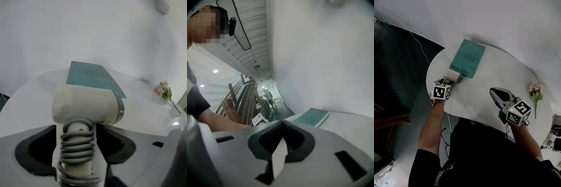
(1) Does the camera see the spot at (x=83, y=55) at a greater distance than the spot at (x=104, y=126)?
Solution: Yes
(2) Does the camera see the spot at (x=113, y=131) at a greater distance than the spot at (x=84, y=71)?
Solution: No
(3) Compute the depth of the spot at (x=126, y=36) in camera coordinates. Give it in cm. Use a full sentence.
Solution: The spot at (x=126, y=36) is at a depth of 34.8 centimeters.
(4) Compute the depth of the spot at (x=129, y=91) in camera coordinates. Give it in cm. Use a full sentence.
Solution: The depth of the spot at (x=129, y=91) is 33.2 centimeters.
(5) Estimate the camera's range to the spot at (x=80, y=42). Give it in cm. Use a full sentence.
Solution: Along the camera's viewing axis, the spot at (x=80, y=42) is 36.3 centimeters out.
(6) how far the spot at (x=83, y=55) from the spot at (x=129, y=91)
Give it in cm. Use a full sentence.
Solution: The spot at (x=129, y=91) lies at a distance from the spot at (x=83, y=55) of about 34.0 centimeters.
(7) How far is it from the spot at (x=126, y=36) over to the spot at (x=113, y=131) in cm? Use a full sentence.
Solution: The estimated distance from the spot at (x=113, y=131) to the spot at (x=126, y=36) is 50.7 centimeters.
